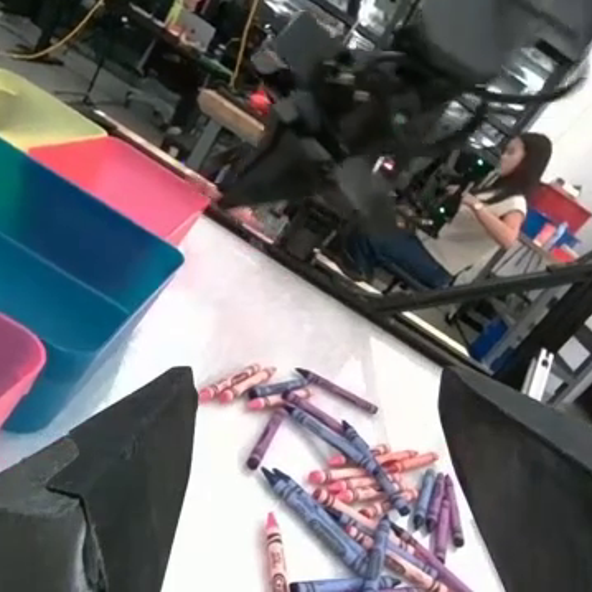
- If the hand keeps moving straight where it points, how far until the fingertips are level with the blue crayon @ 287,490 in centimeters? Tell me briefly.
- About 20.2 cm, forward only.
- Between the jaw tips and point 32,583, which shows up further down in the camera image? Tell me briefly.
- In the camera image, point 32,583 appears further down.
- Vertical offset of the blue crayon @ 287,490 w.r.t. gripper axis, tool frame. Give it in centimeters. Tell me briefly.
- Offset is 19.0 cm down.
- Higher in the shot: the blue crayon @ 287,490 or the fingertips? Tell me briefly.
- The fingertips are higher in the shot.
